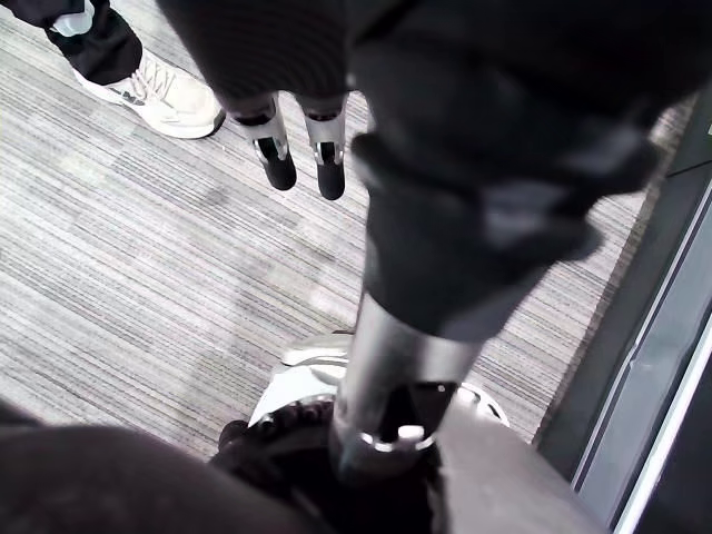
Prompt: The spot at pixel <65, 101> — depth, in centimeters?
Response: The spot at pixel <65, 101> has a depth from the camera of 59.1cm.

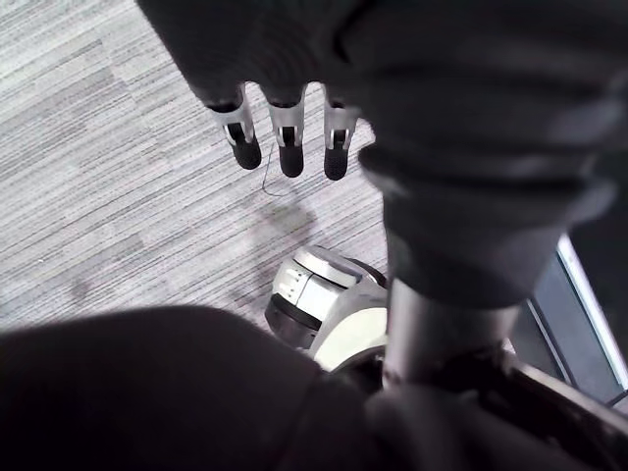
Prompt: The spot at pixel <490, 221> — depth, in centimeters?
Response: The spot at pixel <490, 221> has a depth from the camera of 6.4cm.

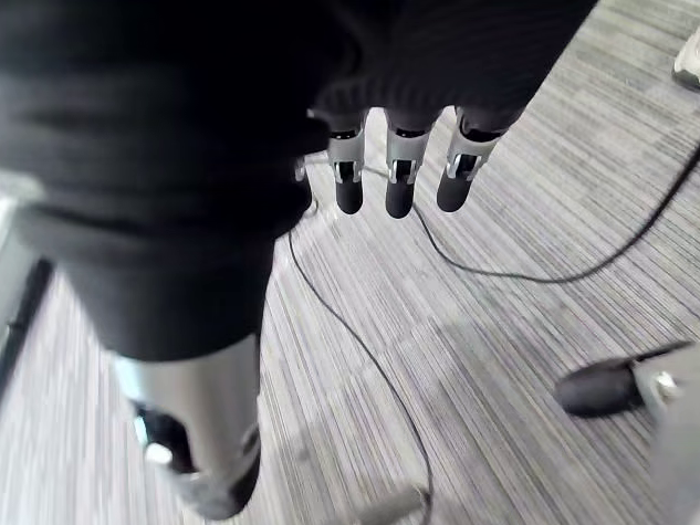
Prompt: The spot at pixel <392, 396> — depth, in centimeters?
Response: The spot at pixel <392, 396> has a depth from the camera of 62.0cm.

